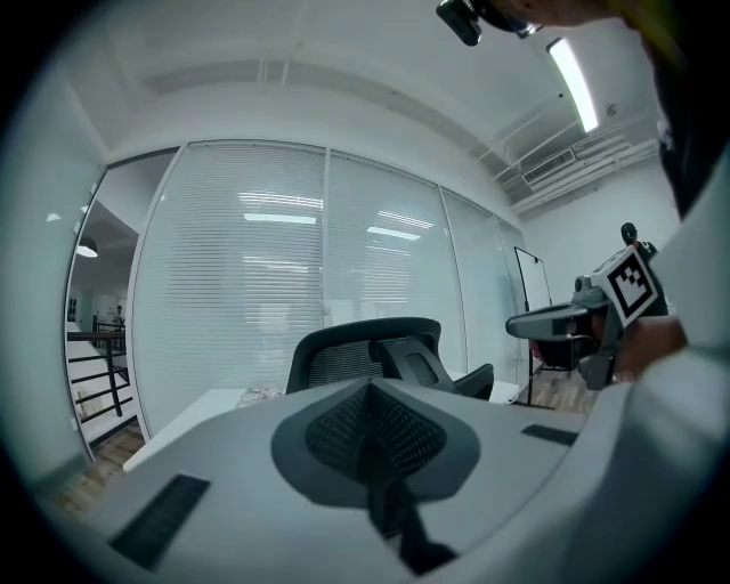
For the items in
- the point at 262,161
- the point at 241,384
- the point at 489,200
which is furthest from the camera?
the point at 489,200

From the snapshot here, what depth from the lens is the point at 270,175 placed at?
2.655 feet

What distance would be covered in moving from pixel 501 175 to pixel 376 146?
2141 mm

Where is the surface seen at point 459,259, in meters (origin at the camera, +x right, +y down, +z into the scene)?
(0.749, -0.256, 1.270)

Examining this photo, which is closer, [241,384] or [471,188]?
[241,384]

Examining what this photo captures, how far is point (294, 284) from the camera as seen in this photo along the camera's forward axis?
78.8 cm

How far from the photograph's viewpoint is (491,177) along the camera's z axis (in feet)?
6.331

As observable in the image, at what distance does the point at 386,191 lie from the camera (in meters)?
1.094

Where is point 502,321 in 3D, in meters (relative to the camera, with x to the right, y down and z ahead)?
(1.358, 0.296, 1.435)

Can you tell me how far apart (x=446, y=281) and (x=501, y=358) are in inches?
41.97

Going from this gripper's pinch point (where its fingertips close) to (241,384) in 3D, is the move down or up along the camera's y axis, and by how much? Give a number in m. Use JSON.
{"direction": "down", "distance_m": 0.367}

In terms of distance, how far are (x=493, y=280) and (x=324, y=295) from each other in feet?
5.158

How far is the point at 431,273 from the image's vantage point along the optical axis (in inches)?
44.67

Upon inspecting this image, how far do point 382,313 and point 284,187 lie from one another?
90.7 cm

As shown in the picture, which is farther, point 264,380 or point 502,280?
point 502,280

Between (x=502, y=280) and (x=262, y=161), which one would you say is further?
(x=502, y=280)

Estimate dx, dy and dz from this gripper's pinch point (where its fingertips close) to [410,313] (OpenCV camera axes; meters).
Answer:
(0.263, 0.079, 0.916)

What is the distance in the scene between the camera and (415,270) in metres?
1.085

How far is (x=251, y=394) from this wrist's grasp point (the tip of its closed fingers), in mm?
749

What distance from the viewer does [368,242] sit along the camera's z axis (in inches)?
38.67

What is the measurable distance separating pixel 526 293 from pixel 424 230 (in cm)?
109.0

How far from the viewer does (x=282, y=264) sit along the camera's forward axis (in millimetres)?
778

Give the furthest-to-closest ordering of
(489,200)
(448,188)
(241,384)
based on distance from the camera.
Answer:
1. (489,200)
2. (448,188)
3. (241,384)

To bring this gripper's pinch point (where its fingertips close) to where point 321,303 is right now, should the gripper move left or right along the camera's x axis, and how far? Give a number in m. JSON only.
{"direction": "left", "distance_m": 0.225}

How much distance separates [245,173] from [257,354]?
0.978 m

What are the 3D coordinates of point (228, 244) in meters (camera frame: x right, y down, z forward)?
(-0.660, -0.226, 0.688)

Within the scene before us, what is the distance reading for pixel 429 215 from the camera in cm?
121.8
